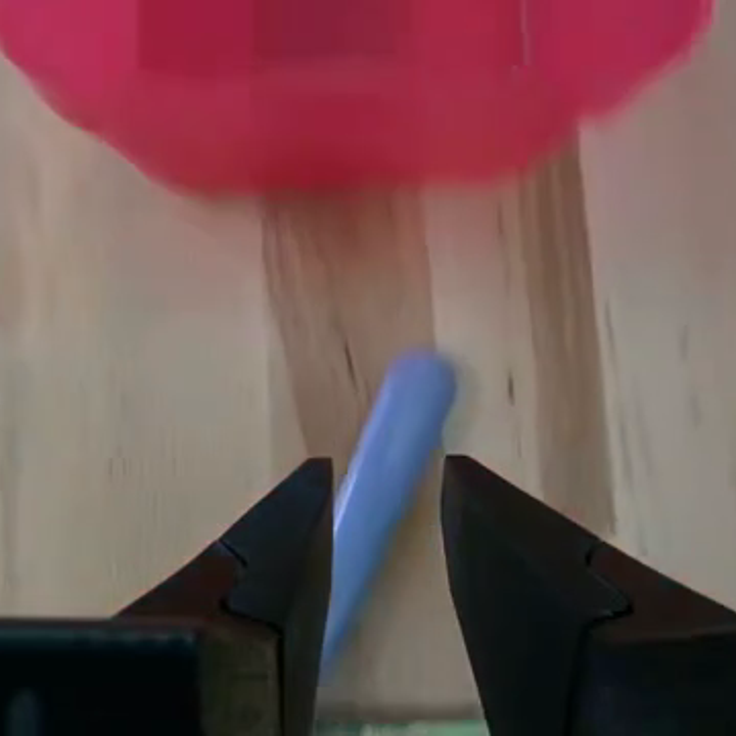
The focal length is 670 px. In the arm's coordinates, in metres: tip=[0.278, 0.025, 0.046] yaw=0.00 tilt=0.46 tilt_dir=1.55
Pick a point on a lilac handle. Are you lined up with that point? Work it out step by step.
Lilac handle: at (362, 514)
Where the gripper would land: (375, 476)
Error right in the image ≈ -0.004 m
Error up in the image ≈ -0.009 m
Image right, in the arm's axes = (cos(yaw), sin(yaw)) = (cos(0.00), sin(0.00)) = (1.000, 0.000)
Image up, in the arm's axes = (-sin(yaw), cos(yaw)) = (0.000, 1.000)
Move = error right × image right + error up × image up = -0.004 × (1.000, 0.000) + (-0.009) × (0.000, 1.000) = (-0.004, -0.009) m
Goal = tip + move = (0.278, 0.025) + (-0.004, -0.009) = (0.274, 0.016) m
Distance to move = √((-0.004)² + (-0.009)²) = 0.010 m
Lined up (within 0.02 m)? 0.010 < 0.02, so yes
